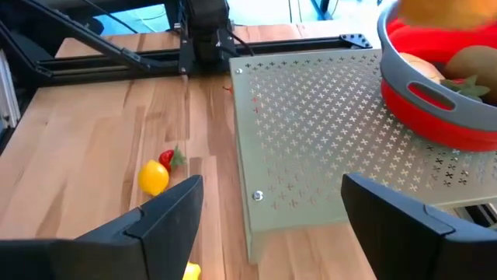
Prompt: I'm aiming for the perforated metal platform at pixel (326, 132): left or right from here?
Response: Right.

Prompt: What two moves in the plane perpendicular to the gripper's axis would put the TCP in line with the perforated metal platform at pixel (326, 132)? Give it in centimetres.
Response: Right: 6.5 centimetres and down: 3.0 centimetres.

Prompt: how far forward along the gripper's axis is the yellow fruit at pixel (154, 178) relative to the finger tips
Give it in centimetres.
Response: 22.2 centimetres.

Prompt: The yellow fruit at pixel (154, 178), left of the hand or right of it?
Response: Left.

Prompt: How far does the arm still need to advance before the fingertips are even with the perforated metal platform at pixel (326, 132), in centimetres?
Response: 15.2 centimetres.

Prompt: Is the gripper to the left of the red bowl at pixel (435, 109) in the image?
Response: Yes.

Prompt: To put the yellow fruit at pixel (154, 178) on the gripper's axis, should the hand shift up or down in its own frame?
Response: Down.

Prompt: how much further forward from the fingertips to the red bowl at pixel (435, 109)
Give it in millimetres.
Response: 77 millimetres.

